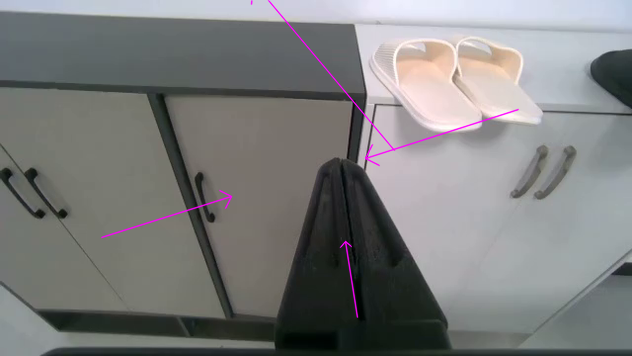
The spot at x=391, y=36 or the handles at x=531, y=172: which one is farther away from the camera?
The spot at x=391, y=36.
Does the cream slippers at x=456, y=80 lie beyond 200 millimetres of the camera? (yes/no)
Yes.
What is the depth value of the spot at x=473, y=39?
379 millimetres.
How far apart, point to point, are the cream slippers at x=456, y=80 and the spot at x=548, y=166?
170 millimetres.
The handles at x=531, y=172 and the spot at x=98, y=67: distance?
539 millimetres.
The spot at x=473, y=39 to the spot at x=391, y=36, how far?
126 millimetres.
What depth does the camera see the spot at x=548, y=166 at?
393 millimetres.
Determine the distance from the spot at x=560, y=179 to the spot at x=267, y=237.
415 millimetres.
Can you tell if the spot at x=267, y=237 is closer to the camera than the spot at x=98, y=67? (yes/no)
No.
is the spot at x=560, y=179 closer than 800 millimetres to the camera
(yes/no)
Yes.
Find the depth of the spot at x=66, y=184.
442 millimetres.
